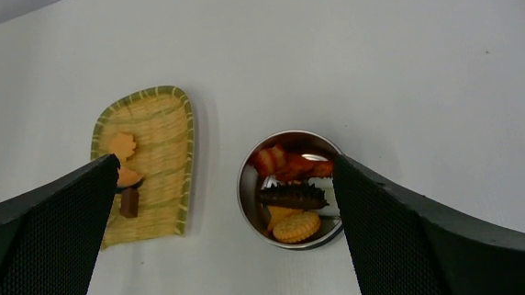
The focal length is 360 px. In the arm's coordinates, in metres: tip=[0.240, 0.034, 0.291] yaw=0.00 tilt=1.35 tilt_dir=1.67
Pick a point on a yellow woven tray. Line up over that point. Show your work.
Yellow woven tray: pixel (156, 115)
Where the gripper would land: (323, 232)
Gap right in the image ≈ -0.224 m
Gap up in the image ≈ 0.176 m
Image right, in the arm's axes = (cos(yaw), sin(yaw)) = (cos(0.00), sin(0.00)) = (1.000, 0.000)
Image up, in the arm's axes = (-sin(yaw), cos(yaw)) = (0.000, 1.000)
Move = gap right × image right + gap up × image up = -0.224 × (1.000, 0.000) + 0.176 × (0.000, 1.000) = (-0.224, 0.176) m
Target = tip + move = (0.240, 0.034) + (-0.224, 0.176) = (0.016, 0.210) m
Distance to move = √((-0.224)² + 0.176²) = 0.285 m
Lined up before the move (within 0.02 m)? 0.285 ≥ 0.02, so no
